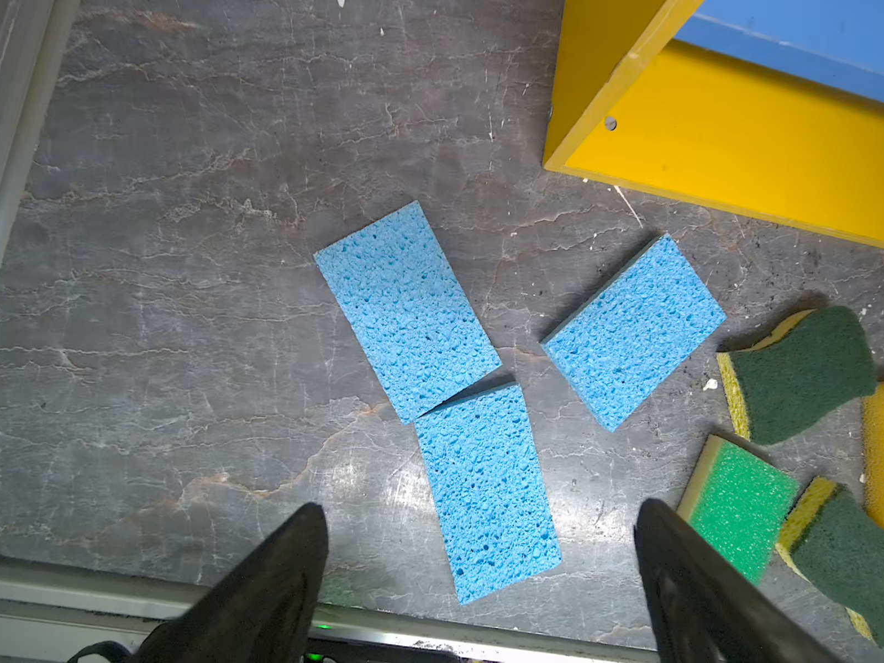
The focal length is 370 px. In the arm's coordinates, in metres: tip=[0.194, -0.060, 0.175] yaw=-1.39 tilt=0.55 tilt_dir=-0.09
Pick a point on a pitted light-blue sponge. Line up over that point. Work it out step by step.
Pitted light-blue sponge: at (474, 436)
Going straight down, the gripper lands at: (446, 413)
Offset right in the picture: about 0.018 m
Offset up in the picture: about -0.016 m
Picture right, in the arm's axes = (cos(yaw), sin(yaw)) = (cos(-1.39), sin(-1.39)) = (0.180, -0.984)
Picture up, in the arm's axes = (-sin(yaw), cos(yaw)) = (0.984, 0.180)
Move = offset right * picture right + offset up * picture up = 0.018 * (0.180, -0.984) + (-0.016) * (0.984, 0.180) = (-0.013, -0.021) m
Goal = tip + move = (0.194, -0.060) + (-0.013, -0.021) = (0.181, -0.081) m
Length of the move = sqrt((-0.013)^2 + (-0.021)^2) = 0.025 m
Lined up already (within 0.02 m)? 0.025 >= 0.02, so no
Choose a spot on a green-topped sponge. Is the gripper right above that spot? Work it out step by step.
Green-topped sponge: at (806, 369)
Going straight down, the gripper lands at: (446, 413)
Offset right in the picture: about 0.265 m
Offset up in the picture: about 0.023 m
Picture right, in the arm's axes = (cos(yaw), sin(yaw)) = (cos(-1.39), sin(-1.39)) = (0.180, -0.984)
Picture up, in the arm's axes = (-sin(yaw), cos(yaw)) = (0.984, 0.180)
Move = offset right * picture right + offset up * picture up = 0.265 * (0.180, -0.984) + 0.023 * (0.984, 0.180) = (0.070, -0.257) m
Goal = tip + move = (0.194, -0.060) + (0.070, -0.257) = (0.264, -0.317) m
Length of the move = sqrt(0.070^2 + (-0.257)^2) = 0.266 m
Lined up (within 0.02 m)? 0.266 >= 0.02, so no
